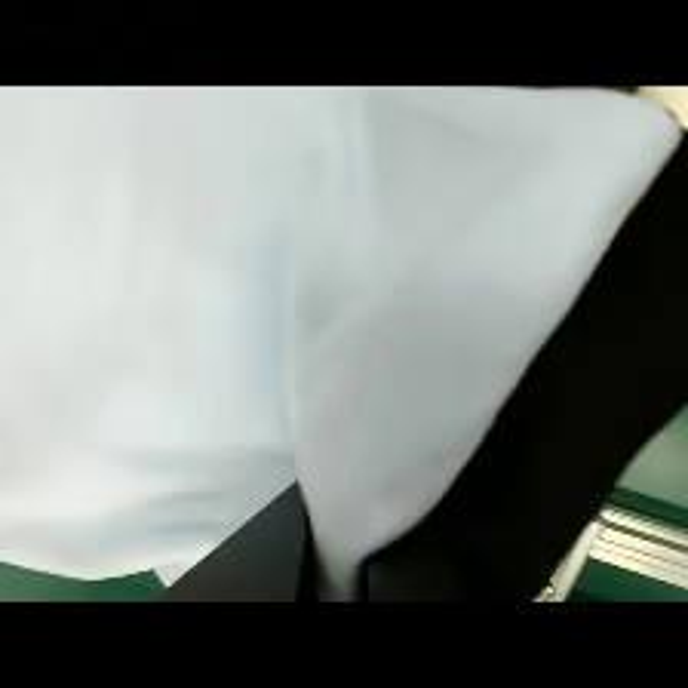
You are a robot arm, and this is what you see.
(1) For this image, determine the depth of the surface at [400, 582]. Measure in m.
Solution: About 0.112 m.
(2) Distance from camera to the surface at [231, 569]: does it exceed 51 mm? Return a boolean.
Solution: true
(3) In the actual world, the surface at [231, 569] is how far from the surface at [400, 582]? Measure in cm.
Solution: It comes to 2.7 cm.
